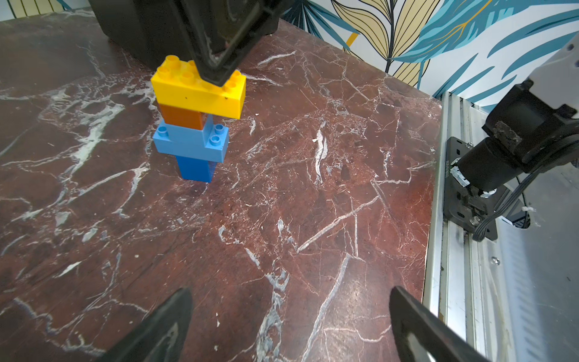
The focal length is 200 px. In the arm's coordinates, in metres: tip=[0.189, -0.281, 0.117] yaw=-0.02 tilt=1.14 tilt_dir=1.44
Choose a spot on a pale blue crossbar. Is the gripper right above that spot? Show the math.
Pale blue crossbar: pixel (190, 142)
Spot straight below the gripper: (261, 318)
Gap right in the picture ≈ -0.084 m
Gap up in the picture ≈ 0.124 m
Picture right, in the arm's axes = (cos(yaw), sin(yaw)) = (cos(-0.02), sin(-0.02)) = (1.000, -0.020)
Picture up, in the arm's axes = (-sin(yaw), cos(yaw)) = (0.020, 1.000)
Move = gap right * picture right + gap up * picture up = -0.084 * (1.000, -0.020) + 0.124 * (0.020, 1.000) = (-0.082, 0.126) m
New position = tip + move = (0.189, -0.281) + (-0.082, 0.126) = (0.107, -0.155) m
Distance to move = sqrt((-0.082)^2 + 0.126^2) = 0.150 m
Lined up (within 0.02 m)? 0.150 >= 0.02, so no
